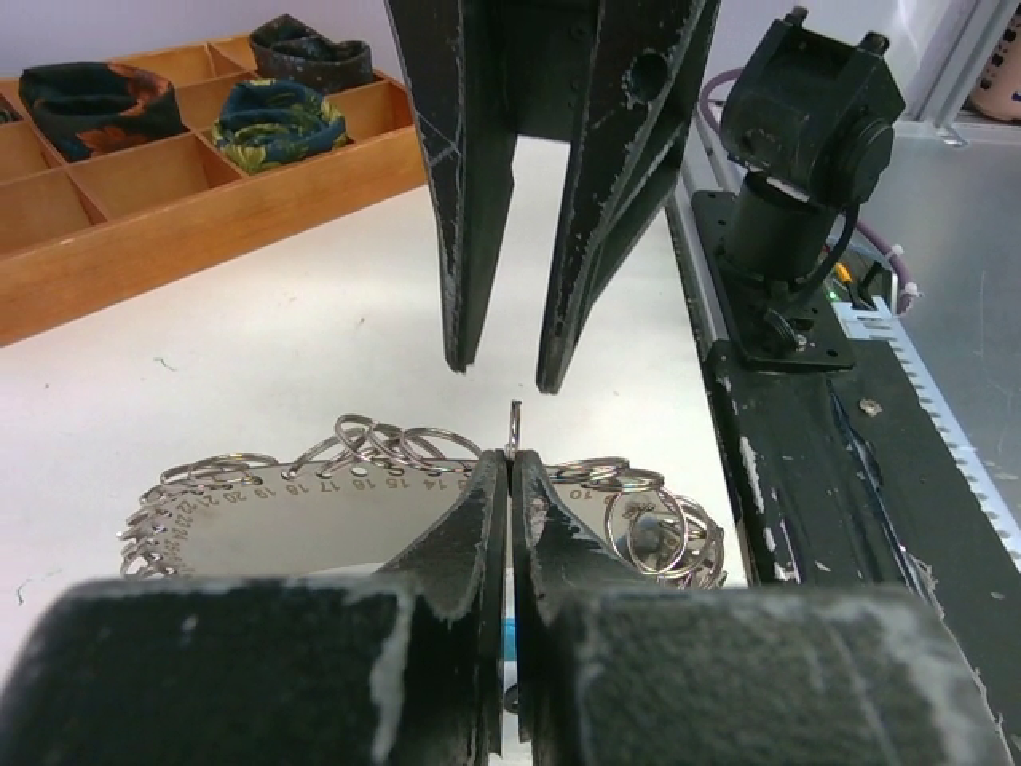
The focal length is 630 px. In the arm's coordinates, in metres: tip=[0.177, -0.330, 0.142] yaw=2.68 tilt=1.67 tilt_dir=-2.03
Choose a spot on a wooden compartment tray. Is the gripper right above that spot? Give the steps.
Wooden compartment tray: at (101, 230)
Spot straight below the gripper: (510, 670)
Error right in the picture ≈ -0.233 m
Error up in the picture ≈ 0.217 m
Picture right, in the arm's axes = (cos(yaw), sin(yaw)) = (cos(2.68), sin(2.68)) = (-0.895, 0.445)
Picture up, in the arm's axes = (-sin(yaw), cos(yaw)) = (-0.445, -0.895)
Move = error right × picture right + error up × picture up = -0.233 × (-0.895, 0.445) + 0.217 × (-0.445, -0.895) = (0.112, -0.298) m
Target = tip + move = (0.177, -0.330) + (0.112, -0.298) = (0.289, -0.628) m
Distance to move = √(0.112² + (-0.298)²) = 0.318 m
Lined up (within 0.02 m)? 0.318 ≥ 0.02, so no
